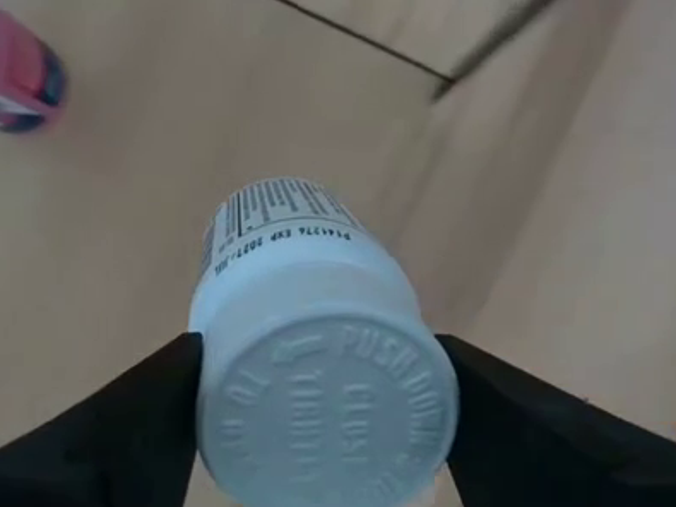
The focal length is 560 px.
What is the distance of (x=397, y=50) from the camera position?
10.16 inches

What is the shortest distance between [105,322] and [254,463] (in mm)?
141

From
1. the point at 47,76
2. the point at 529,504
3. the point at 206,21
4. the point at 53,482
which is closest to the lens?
the point at 53,482

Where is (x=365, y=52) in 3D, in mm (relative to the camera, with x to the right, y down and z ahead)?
(10, -75, 211)

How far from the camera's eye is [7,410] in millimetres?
202

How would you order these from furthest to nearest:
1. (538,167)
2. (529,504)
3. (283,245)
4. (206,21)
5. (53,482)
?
(538,167) → (206,21) → (283,245) → (529,504) → (53,482)

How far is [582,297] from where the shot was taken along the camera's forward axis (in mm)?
270

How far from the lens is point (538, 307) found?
0.880ft

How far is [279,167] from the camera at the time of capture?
0.209 m

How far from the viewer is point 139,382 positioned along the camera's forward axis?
0.078 metres

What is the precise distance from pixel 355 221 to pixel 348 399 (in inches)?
1.90

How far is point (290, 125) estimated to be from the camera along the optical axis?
0.209 m

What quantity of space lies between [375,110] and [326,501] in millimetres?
155

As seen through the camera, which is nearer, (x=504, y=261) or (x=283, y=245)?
(x=283, y=245)

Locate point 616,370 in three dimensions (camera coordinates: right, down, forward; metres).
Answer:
(0.129, 0.055, 0.272)

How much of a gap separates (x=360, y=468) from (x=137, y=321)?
14.2 centimetres

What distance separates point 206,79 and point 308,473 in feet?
0.528

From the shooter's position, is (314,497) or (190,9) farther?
(190,9)

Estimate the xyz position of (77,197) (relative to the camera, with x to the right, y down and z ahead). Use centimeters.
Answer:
(-9.9, -2.1, 20.2)

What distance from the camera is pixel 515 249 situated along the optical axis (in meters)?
0.266

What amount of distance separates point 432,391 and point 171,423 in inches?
1.59

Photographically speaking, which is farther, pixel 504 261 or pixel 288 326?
pixel 504 261

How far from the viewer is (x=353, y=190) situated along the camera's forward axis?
213 mm
